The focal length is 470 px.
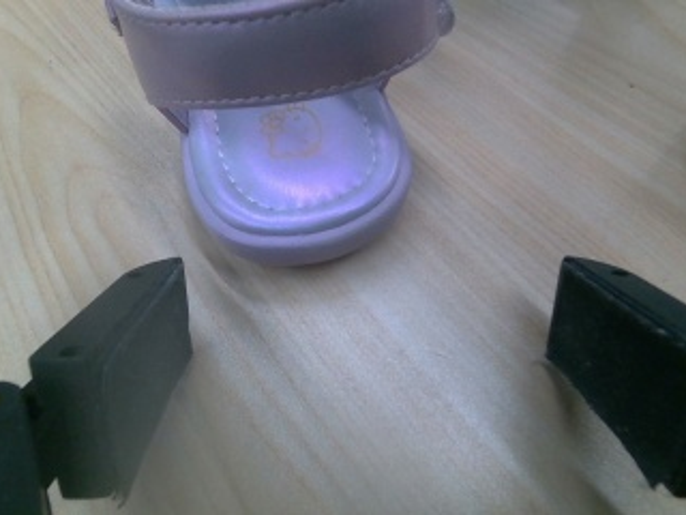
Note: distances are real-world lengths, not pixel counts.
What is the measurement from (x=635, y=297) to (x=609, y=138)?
0.262 ft

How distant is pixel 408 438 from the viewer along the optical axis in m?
0.10

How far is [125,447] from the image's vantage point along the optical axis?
0.07 metres

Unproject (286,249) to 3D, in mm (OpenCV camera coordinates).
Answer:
(-12, -2, 100)

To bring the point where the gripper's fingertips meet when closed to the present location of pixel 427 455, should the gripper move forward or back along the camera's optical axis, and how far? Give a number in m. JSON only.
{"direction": "back", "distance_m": 0.020}

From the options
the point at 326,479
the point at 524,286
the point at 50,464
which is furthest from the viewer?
the point at 524,286

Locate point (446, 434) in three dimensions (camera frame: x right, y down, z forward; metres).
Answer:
(0.021, 0.036, 0.095)

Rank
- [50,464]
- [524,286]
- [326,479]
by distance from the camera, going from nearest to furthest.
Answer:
[50,464]
[326,479]
[524,286]

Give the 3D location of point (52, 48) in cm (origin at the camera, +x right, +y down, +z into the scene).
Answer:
(-9.7, -7.0, 15.2)

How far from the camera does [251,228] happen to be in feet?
0.33

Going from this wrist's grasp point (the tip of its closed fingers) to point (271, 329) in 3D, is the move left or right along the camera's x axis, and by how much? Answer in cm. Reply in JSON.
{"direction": "left", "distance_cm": 2.2}

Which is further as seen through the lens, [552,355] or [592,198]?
[592,198]

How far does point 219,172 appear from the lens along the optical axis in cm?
10.6

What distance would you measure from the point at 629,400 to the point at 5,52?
197 millimetres

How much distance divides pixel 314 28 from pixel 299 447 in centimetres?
7.6

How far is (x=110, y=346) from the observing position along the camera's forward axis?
0.06 meters

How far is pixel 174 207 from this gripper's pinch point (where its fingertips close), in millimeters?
54

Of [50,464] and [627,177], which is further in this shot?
[627,177]

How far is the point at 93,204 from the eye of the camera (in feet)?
0.40

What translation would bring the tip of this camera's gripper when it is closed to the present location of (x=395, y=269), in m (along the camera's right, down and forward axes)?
(0.007, -0.004, 0.001)

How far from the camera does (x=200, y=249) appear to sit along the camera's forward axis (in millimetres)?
115

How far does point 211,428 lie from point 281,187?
0.176ft

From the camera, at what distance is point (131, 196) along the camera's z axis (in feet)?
0.40

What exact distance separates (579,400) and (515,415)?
0.01 m

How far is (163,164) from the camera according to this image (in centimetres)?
12.8

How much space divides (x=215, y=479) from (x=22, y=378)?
49 mm
